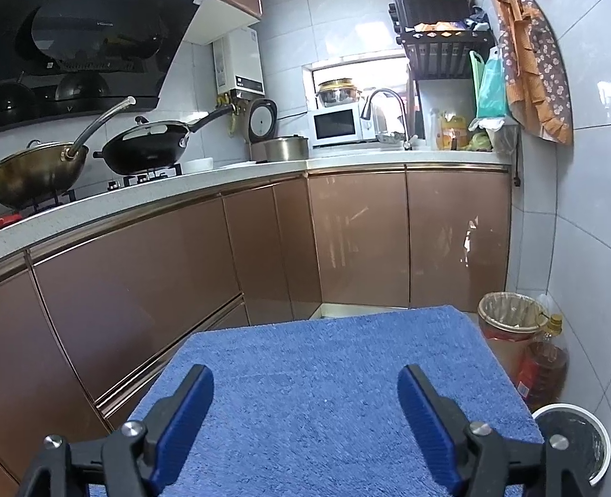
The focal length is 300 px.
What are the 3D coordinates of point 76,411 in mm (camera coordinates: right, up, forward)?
(-449, -295, 391)

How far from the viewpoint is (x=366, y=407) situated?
14.09 inches

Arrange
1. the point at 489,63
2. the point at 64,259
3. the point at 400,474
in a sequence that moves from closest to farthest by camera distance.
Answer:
the point at 400,474 < the point at 64,259 < the point at 489,63

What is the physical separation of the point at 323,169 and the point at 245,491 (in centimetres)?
125.2

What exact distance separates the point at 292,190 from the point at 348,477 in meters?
1.11

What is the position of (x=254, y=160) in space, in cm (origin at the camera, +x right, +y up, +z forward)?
(-29.5, 52.2, 169.5)

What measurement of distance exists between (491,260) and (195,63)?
1.82m

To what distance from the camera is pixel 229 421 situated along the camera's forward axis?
0.36 m

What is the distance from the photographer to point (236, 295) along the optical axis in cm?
90.3

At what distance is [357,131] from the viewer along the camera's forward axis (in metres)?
1.69

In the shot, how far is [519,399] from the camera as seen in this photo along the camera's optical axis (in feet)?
0.98

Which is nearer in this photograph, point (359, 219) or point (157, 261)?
point (157, 261)

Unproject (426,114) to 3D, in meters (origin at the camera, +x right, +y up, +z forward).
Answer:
(0.693, 0.803, 1.535)

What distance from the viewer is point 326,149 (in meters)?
1.84

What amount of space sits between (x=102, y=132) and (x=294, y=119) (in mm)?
1229

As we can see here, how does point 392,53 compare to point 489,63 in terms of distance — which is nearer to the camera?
point 489,63

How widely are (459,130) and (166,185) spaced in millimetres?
1485

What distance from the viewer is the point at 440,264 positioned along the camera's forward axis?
122.6 cm

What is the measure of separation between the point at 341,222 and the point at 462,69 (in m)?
1.09

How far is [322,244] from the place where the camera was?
1.43 m

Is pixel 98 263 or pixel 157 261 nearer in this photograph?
pixel 98 263

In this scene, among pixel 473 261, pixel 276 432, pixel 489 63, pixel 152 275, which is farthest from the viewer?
pixel 473 261

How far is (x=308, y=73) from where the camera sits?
5.848 feet
